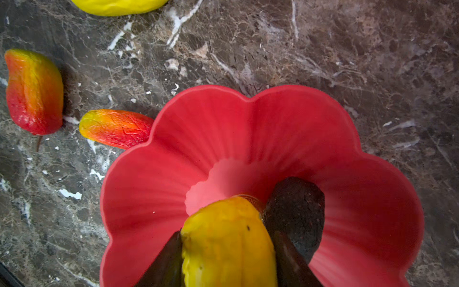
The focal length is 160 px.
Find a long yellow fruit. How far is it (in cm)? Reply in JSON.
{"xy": [228, 255], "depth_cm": 7.0}
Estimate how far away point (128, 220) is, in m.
0.148
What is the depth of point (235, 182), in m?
0.172
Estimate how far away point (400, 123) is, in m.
0.157
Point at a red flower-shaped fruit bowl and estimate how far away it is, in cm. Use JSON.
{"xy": [227, 144], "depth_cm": 16.4}
